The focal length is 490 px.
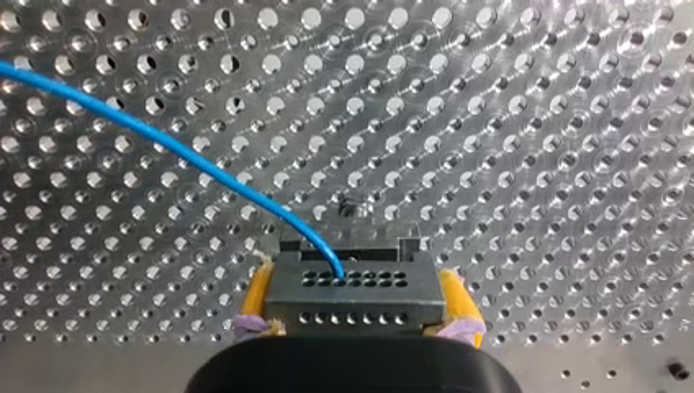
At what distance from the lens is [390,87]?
238 millimetres

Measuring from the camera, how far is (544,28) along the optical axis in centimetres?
22.5

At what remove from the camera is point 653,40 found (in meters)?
0.226

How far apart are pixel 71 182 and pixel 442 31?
8.11 inches

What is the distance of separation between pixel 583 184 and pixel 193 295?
231mm

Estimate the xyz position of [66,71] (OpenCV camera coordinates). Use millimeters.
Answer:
(-136, -67, 239)

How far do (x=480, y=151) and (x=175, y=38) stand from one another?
15.7 centimetres

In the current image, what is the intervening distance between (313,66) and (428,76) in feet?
0.180

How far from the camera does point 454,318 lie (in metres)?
0.127

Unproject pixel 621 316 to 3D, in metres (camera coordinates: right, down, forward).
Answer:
(0.163, 0.064, 0.297)

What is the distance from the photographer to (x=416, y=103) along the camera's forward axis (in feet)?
0.792

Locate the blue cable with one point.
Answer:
[187,154]

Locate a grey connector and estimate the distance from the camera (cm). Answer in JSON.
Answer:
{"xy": [352, 284], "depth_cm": 13.6}

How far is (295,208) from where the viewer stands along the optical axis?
269 millimetres

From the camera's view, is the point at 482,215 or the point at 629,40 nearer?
the point at 629,40

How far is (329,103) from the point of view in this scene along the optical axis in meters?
0.242

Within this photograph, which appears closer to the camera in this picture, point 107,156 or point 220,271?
point 107,156

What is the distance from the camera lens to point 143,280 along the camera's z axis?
292 mm

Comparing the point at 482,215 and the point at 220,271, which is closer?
the point at 482,215
